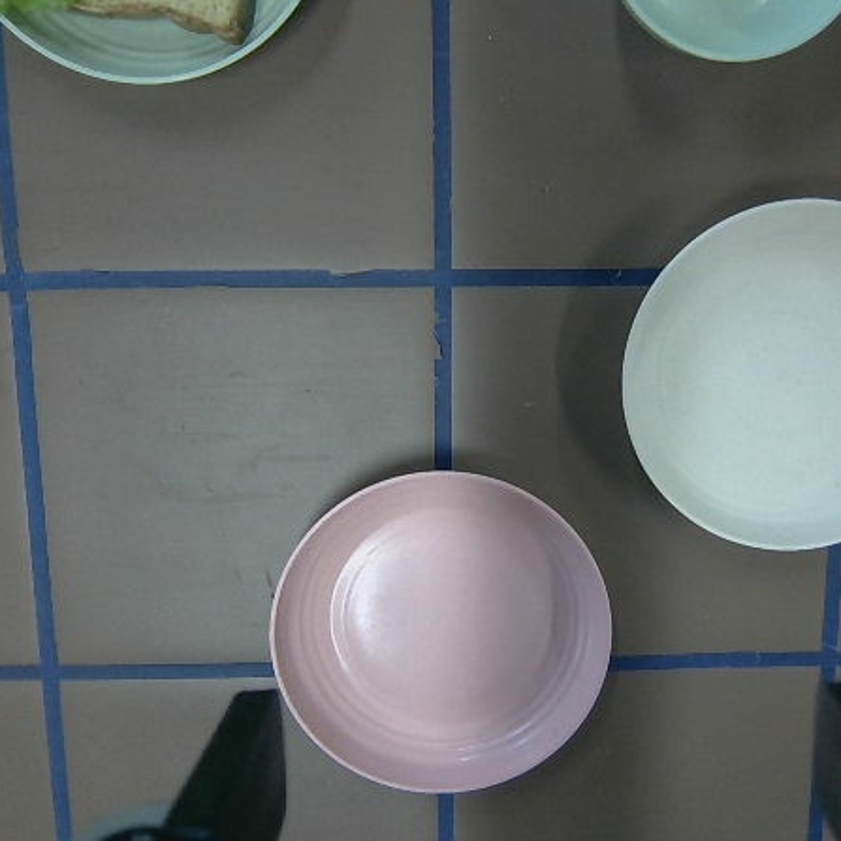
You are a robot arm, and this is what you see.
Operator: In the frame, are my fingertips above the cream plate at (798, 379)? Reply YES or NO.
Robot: NO.
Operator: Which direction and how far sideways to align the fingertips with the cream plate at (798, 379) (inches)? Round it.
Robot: For the cream plate at (798, 379): 7 inches to the right.
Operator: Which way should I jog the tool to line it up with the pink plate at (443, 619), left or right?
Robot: Left, I think.
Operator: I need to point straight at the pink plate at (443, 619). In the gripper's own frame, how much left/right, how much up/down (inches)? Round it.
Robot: The sideways and vertical offset from the gripper's axis to the pink plate at (443, 619) is 1 inch to the left and 5 inches down.
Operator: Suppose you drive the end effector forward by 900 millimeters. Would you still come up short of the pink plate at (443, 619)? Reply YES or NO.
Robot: NO
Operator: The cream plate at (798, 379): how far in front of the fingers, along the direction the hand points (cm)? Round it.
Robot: Something like 36 centimeters.
